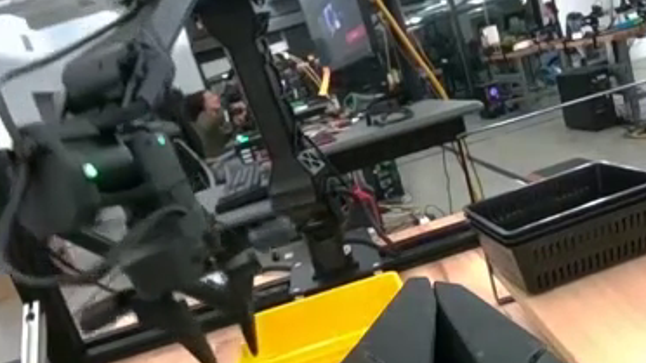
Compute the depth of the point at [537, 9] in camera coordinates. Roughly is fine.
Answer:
169 in
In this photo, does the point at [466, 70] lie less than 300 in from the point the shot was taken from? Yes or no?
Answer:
yes
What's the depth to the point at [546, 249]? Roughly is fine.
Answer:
19 in
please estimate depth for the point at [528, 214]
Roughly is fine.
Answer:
23 in
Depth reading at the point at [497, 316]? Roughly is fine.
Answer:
3 in
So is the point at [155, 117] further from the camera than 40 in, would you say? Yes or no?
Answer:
no
